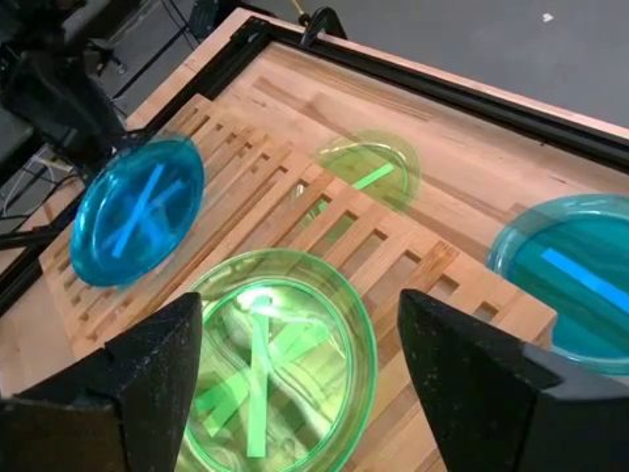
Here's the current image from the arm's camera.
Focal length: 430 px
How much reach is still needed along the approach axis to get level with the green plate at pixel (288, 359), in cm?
12.4 centimetres
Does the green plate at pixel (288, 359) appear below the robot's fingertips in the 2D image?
yes
